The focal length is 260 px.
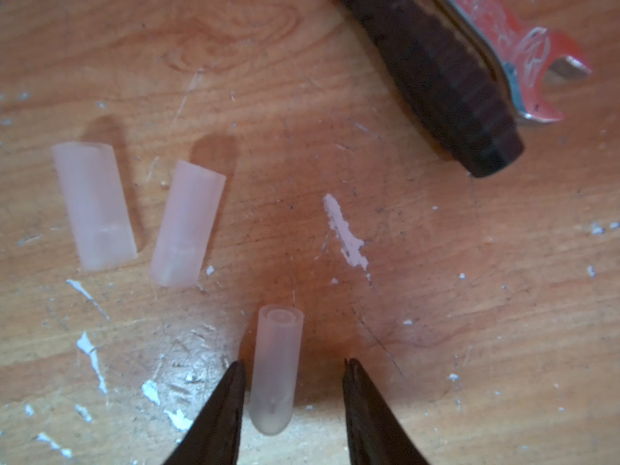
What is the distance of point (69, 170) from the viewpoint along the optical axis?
7.4 centimetres

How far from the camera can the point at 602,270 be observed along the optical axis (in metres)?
0.102

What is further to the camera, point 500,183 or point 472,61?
point 500,183

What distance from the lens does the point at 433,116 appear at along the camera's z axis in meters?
0.078

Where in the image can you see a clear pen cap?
[276, 370]

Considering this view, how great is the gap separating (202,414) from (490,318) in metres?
0.102

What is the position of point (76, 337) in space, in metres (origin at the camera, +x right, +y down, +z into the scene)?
(-0.086, 0.036, 0.092)

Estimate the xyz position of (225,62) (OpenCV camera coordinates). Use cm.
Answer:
(-2.8, -5.3, 8.3)

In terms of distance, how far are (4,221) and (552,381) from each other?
0.208 metres

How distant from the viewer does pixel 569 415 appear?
0.109 m

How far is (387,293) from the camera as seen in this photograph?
98 mm

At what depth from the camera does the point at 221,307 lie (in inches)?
3.70

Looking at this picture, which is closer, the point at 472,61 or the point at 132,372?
the point at 472,61

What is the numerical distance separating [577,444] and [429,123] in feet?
0.433

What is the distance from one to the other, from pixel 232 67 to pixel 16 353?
0.125 m

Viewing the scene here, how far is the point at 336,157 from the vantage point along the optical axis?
0.090 meters

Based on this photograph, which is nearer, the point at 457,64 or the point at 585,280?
the point at 457,64

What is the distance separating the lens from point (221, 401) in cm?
7.2
